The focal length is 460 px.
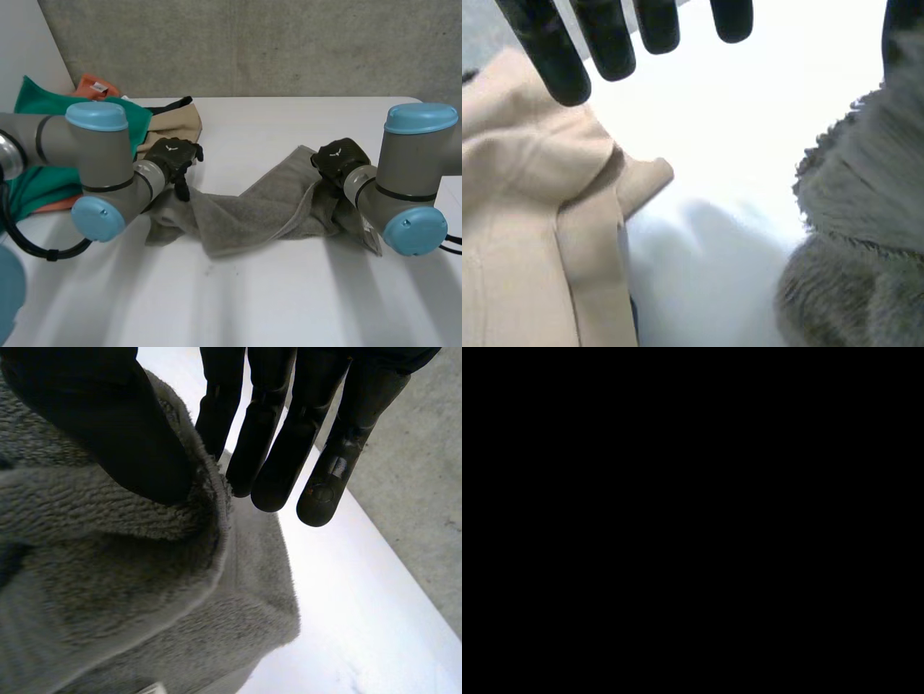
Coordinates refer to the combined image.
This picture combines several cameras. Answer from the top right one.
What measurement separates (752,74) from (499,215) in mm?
198

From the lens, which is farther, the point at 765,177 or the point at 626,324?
the point at 765,177

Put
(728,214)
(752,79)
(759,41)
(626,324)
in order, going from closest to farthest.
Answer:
(626,324) < (728,214) < (752,79) < (759,41)

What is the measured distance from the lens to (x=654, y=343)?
17.4 cm

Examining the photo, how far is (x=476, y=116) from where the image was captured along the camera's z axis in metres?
0.28

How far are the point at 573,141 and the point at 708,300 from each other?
0.12m

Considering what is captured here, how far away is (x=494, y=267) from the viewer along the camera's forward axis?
191 millimetres

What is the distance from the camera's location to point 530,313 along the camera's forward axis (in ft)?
0.56

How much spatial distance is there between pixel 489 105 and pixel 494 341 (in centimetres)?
17.4

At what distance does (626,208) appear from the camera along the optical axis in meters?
0.24

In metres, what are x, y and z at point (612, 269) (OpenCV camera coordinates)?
(-0.032, 0.039, 0.189)

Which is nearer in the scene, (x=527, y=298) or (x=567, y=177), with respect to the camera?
(x=527, y=298)

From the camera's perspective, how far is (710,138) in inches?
11.14

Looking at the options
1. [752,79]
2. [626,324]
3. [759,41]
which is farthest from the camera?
[759,41]

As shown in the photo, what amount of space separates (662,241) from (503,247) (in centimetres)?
6.8

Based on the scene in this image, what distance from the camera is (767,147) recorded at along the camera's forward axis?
250 millimetres

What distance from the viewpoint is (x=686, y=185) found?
251 mm

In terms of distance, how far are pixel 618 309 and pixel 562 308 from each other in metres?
0.02

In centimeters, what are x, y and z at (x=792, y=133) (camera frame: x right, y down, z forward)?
(5.5, -2.2, 25.0)

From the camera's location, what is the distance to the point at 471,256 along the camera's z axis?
197mm

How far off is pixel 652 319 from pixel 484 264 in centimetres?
7.1

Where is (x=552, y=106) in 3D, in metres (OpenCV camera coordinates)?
(-0.086, -0.042, 0.293)

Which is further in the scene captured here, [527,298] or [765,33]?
[765,33]
